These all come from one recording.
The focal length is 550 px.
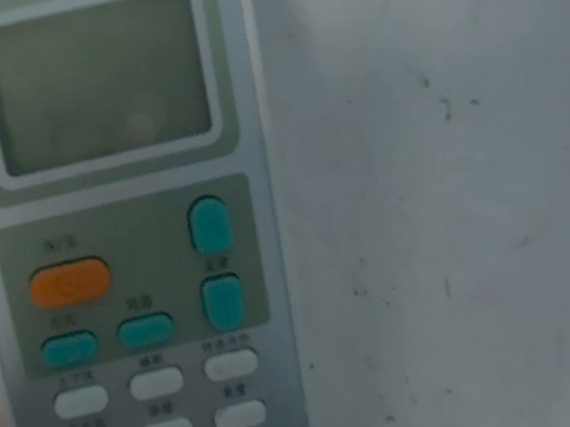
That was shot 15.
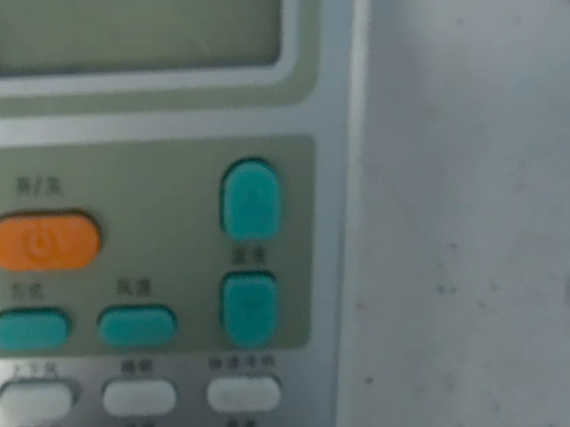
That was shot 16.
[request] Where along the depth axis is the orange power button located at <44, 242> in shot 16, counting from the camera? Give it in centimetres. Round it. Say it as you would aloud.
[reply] six centimetres
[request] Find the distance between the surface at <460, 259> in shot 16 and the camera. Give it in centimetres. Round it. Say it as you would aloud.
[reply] nine centimetres
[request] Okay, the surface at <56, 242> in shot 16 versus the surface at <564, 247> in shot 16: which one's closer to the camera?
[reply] the surface at <56, 242> in shot 16
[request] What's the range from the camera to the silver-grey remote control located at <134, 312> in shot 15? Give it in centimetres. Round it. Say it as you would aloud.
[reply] nine centimetres
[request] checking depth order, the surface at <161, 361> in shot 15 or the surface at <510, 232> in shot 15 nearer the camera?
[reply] the surface at <161, 361> in shot 15
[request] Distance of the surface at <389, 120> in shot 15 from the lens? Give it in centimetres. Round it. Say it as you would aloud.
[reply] twelve centimetres
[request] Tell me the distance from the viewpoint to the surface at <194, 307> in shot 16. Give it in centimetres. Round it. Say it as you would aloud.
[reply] seven centimetres
